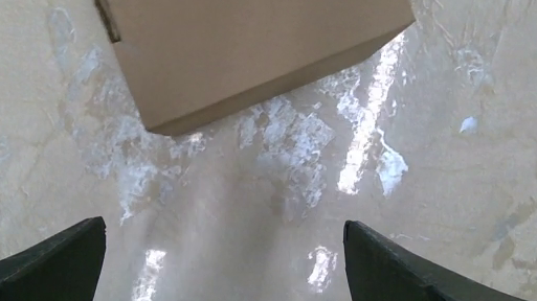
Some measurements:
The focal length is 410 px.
How far past the fingertips, in the pointing direction, is the box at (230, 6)? Roughly is fine.
Answer: 6 centimeters
